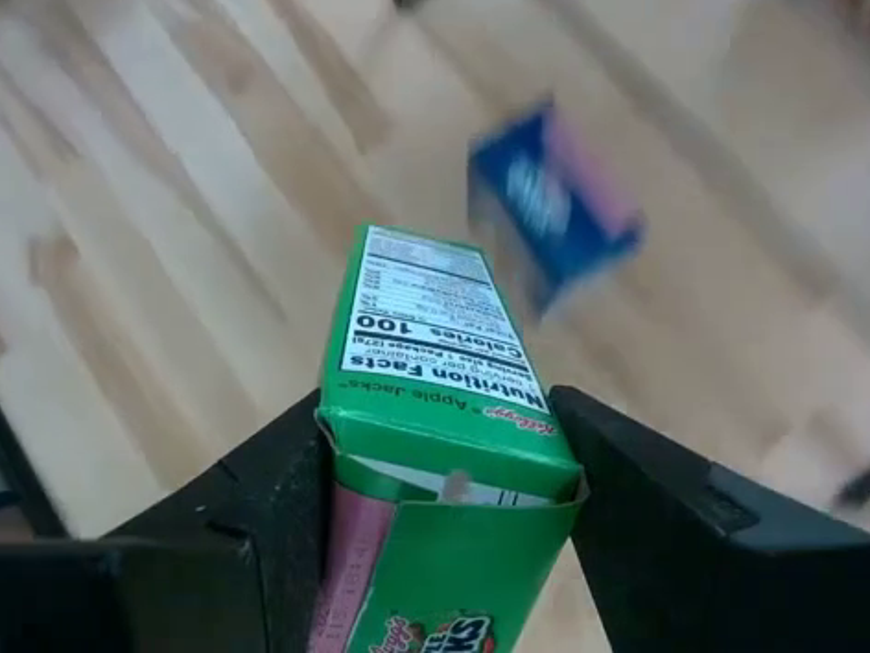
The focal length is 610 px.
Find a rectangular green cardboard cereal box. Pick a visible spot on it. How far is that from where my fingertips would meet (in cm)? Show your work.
Where the fingertips would meet: at (458, 423), depth ≈ 10.9 cm
Rectangular green cardboard cereal box: at (443, 388), depth ≈ 9.8 cm
Ahead = object depth - fingertip depth = 9.8 - 10.9 = -1.1 cm
Right of the fingertips ≈ -0.4 cm
Down from the fingertips ≈ -0.8 cm
Distance = √(ahead² + right² + down²) = √((-1.1)² + (-0.4)² + (-0.8)²) = 1.4 cm
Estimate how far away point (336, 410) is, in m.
0.09
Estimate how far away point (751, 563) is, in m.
0.06
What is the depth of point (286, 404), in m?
0.37
